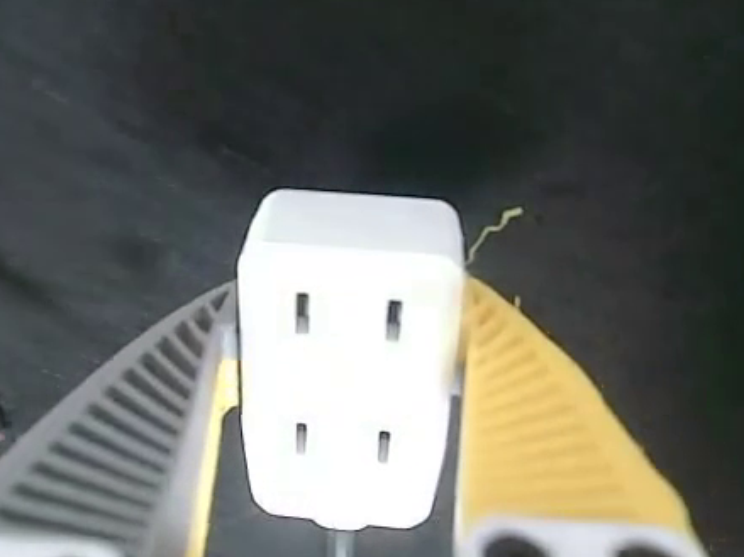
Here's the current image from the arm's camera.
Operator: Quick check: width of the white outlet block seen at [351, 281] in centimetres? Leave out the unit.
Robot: 3.2
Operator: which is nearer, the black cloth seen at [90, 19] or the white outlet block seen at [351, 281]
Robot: white outlet block
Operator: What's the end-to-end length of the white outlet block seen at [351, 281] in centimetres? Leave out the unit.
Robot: 5.5
